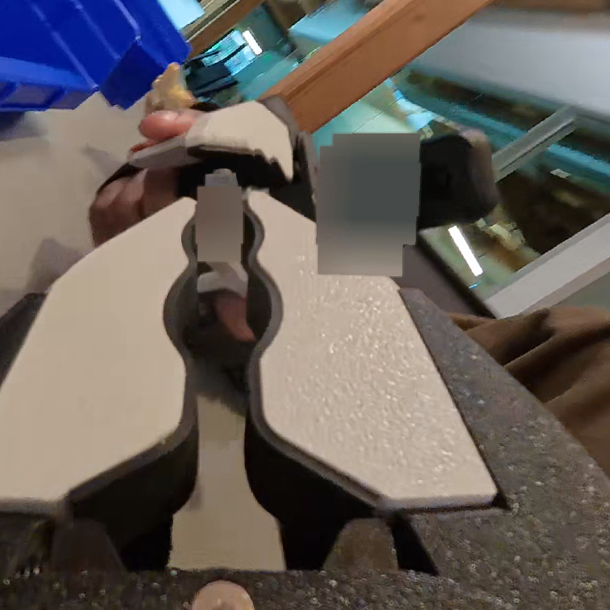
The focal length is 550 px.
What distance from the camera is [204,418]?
357 mm

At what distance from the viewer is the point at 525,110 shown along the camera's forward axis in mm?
4084

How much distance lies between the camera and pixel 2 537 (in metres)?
0.059

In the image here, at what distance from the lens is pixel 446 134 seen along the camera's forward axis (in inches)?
10.60

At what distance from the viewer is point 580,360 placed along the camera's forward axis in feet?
1.321

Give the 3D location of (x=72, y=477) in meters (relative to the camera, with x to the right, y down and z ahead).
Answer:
(-0.028, 0.020, 0.065)

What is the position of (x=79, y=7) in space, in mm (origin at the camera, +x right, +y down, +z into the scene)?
(-164, -216, 356)

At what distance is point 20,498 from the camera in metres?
0.062

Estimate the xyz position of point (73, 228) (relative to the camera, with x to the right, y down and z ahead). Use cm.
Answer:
(-15.3, -5.1, 33.5)

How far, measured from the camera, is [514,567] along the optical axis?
0.065 metres

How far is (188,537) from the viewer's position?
0.267 meters

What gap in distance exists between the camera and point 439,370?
85mm
